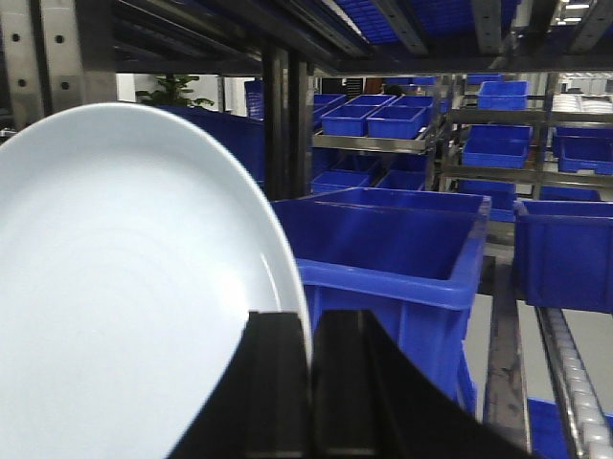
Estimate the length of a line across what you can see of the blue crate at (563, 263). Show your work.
Physical size: about 20.1 cm
Endpoints: (563, 202), (563, 307)
Size in the image = 307 - 202 = 105 px
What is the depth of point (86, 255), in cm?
17.8
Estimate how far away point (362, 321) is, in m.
0.111
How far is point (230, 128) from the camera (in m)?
1.226
